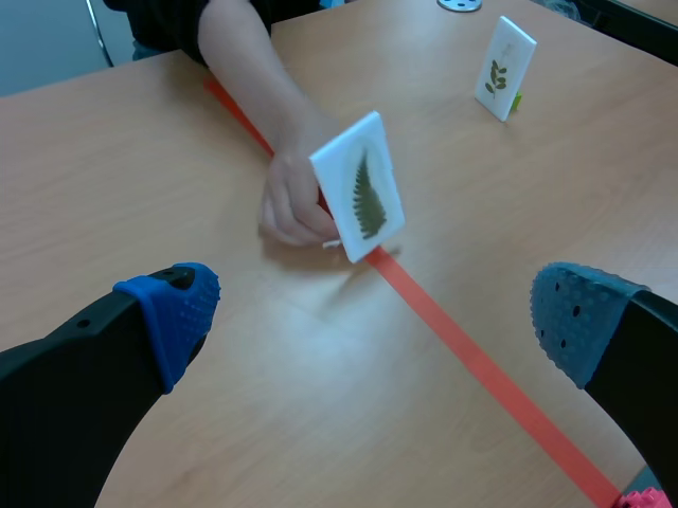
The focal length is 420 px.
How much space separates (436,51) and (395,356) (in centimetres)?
47.7

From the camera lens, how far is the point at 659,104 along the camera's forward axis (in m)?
0.538

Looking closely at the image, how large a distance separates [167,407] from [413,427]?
0.171 m

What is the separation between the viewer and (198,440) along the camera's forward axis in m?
0.277

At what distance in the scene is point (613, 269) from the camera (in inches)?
14.67

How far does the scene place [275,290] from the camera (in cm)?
34.8

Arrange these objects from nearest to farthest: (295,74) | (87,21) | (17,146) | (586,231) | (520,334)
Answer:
(520,334)
(586,231)
(17,146)
(295,74)
(87,21)

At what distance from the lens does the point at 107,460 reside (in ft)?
0.256

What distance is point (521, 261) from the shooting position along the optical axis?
0.374 meters

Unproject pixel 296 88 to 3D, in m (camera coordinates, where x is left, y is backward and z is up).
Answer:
(0.044, -0.392, 0.165)

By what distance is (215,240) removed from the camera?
0.377m

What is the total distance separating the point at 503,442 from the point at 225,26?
0.453 metres

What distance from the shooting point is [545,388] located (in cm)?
30.5

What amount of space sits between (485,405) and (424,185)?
0.226 metres

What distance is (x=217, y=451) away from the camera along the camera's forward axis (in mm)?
273

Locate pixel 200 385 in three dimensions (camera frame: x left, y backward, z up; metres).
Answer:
(0.102, -0.299, -0.089)

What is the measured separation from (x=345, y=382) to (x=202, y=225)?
19.8cm

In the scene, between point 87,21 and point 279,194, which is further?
point 87,21

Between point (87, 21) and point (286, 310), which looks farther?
point (87, 21)

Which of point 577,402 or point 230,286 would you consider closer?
point 577,402

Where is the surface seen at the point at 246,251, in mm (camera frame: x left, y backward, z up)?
(86, -371, 10)

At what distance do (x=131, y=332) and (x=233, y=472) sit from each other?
222 millimetres

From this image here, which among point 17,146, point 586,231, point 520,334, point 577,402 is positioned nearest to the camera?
point 577,402
